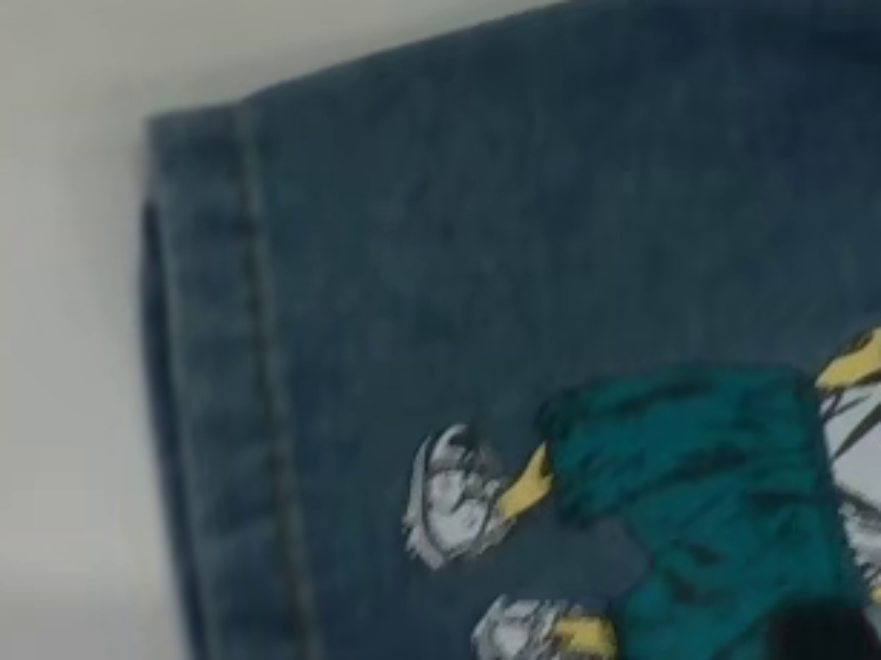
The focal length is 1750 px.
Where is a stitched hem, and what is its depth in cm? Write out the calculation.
Position in the image: (239, 546)
Opposite edges: (176, 571), (306, 551)
Span in pixels = √((306 - 176)² + (571 - 551)²) = 132 px
Real span ≈ 2.2 cm
Depth = focal length · real span / span in pixels = 1750 · 2.2 / 132 = 29.2 cm
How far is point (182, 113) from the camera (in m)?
0.309
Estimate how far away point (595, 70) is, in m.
0.327
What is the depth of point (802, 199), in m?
0.332
